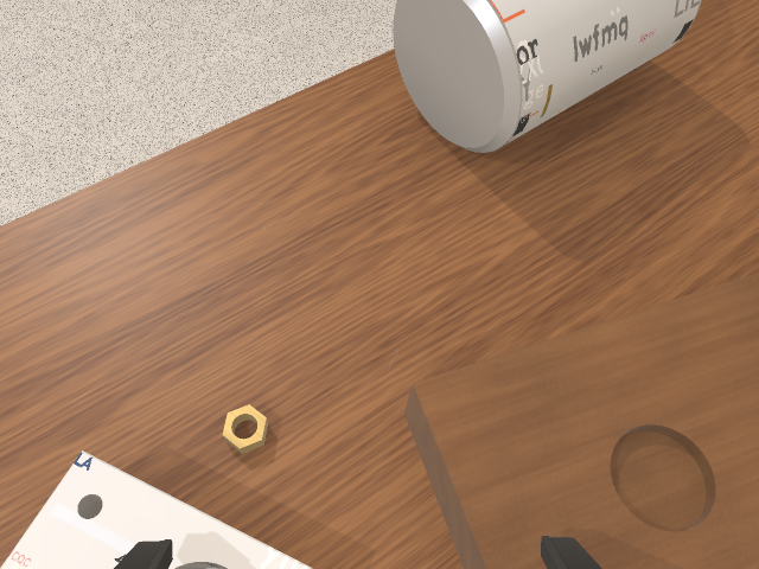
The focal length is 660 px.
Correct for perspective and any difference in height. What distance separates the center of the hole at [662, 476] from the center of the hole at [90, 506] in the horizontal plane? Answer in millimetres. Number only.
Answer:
161
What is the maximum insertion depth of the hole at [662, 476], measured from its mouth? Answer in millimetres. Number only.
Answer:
6
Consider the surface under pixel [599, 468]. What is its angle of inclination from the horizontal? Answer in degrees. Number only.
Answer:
0
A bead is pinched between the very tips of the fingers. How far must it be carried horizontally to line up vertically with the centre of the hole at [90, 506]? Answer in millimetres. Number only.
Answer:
74
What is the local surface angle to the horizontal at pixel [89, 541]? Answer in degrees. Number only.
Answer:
0
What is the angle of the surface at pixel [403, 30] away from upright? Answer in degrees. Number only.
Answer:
0
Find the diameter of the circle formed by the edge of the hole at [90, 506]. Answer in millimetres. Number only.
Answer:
7
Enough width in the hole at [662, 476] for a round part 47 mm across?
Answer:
no
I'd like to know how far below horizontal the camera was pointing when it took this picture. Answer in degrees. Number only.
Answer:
60
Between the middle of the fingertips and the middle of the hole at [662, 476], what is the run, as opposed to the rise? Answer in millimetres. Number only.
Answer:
90
